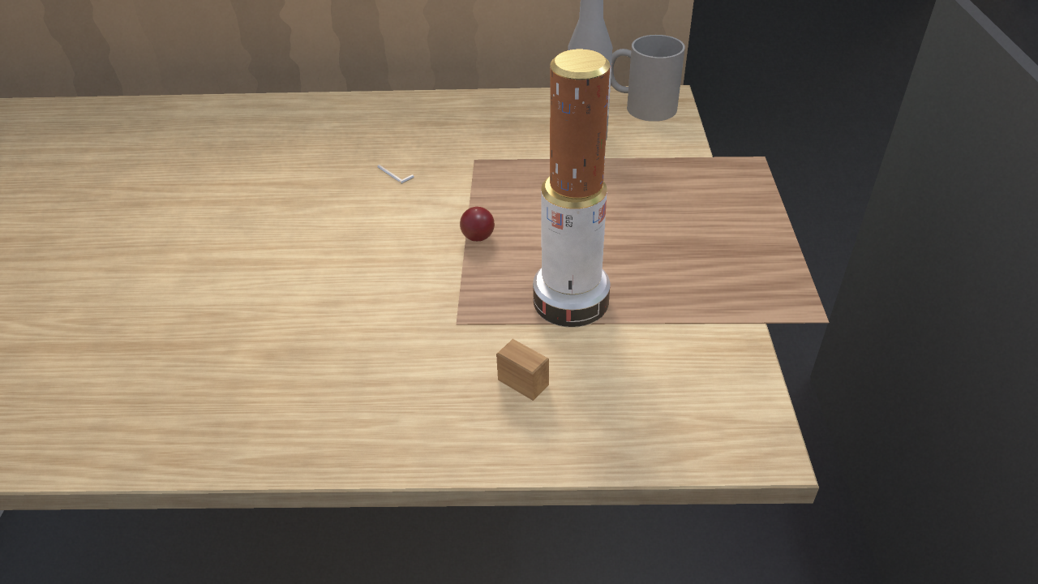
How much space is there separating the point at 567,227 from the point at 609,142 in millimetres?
398

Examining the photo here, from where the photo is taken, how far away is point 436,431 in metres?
0.77

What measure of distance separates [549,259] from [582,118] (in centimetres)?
17.3

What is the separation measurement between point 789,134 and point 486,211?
1.82m

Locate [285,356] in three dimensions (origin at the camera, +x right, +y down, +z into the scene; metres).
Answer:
(-0.249, 0.069, 0.845)

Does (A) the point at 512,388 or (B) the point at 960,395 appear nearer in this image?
(A) the point at 512,388

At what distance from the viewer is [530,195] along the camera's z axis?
1.05 meters

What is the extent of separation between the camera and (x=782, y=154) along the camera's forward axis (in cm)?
241.5

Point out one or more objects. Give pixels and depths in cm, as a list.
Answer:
- mug (652, 76): 113.9 cm
- ball (477, 224): 95.0 cm

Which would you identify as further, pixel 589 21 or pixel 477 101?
pixel 477 101

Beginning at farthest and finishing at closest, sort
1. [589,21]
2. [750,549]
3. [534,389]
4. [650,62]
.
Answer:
[750,549], [650,62], [589,21], [534,389]

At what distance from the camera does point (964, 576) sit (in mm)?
1127

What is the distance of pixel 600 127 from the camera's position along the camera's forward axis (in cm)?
72.5

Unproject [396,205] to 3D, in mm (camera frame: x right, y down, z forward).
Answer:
(-161, -114, 1043)

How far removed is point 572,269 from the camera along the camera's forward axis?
2.700 ft

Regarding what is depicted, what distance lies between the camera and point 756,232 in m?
0.98

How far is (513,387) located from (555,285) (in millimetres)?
122

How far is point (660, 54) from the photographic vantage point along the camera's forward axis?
1.19 metres
